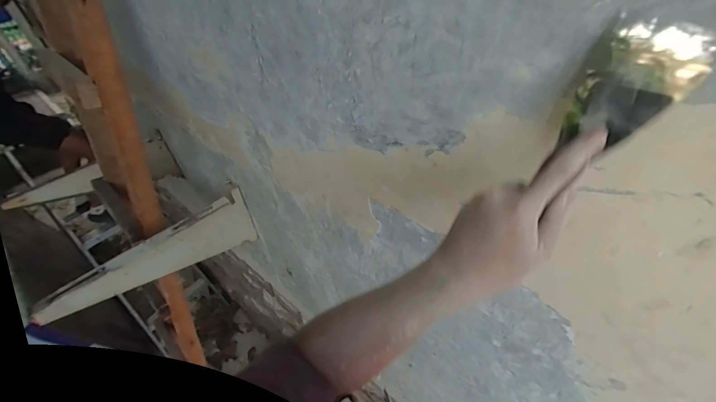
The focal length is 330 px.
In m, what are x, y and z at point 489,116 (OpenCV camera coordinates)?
(0.130, -0.083, 0.322)

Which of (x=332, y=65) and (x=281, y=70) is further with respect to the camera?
(x=281, y=70)

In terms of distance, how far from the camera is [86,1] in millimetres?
691

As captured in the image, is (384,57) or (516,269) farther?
(384,57)

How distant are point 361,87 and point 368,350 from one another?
0.312 m

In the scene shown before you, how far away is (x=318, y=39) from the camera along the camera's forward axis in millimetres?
427

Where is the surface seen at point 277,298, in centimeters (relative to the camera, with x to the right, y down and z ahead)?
(-35.2, 42.7, 142.8)

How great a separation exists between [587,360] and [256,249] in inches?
43.40

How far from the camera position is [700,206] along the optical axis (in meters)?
0.246

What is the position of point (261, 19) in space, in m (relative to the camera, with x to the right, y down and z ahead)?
(-0.146, -0.275, 0.493)

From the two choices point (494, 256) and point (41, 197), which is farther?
point (41, 197)

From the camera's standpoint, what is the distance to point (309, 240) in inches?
33.54

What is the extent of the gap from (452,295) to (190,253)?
3.056 ft

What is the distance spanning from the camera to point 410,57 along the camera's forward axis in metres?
0.349

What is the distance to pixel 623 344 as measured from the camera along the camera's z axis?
0.360 meters

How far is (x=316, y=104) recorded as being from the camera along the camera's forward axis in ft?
1.654

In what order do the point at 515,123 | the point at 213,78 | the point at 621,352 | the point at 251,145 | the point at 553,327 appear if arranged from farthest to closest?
the point at 251,145, the point at 213,78, the point at 553,327, the point at 621,352, the point at 515,123

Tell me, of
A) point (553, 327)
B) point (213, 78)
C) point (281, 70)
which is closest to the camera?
point (553, 327)

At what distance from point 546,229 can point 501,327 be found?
0.293 metres

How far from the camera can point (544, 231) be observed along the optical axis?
25.7 cm

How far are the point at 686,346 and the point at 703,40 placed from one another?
0.926 feet

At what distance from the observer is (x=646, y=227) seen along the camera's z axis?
0.909 feet

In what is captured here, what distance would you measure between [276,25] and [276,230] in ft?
2.222
